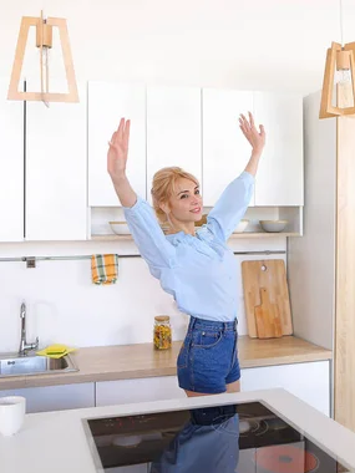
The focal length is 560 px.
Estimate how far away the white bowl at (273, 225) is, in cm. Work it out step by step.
Edges: (259, 225), (287, 225)
Real size ≈ 14.7 cm
Size in the image = 287 − 259 = 28 px
Distance from the camera = focal length × real size / size in the image = 560 × 14.7 / 28 = 294.0 cm
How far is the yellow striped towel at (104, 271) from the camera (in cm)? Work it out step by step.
Edges: (104, 254), (104, 285)
Real size ≈ 16.2 cm
Size in the image = 285 − 254 = 31 px
Distance from the camera = focal length × real size / size in the image = 560 × 16.2 / 31 = 292.6 cm
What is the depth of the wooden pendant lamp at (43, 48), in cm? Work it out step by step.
Edges: (41, 13), (41, 102)
Real size ≈ 26.1 cm
Size in the image = 102 − 13 = 89 px
Distance from the camera = focal length × real size / size in the image = 560 × 26.1 / 89 = 164.2 cm
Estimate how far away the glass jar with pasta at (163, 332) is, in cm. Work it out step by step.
Edges: (162, 315), (162, 350)
Real size ≈ 18.2 cm
Size in the image = 350 − 315 = 35 px
Distance from the camera = focal length × real size / size in the image = 560 × 18.2 / 35 = 291.2 cm
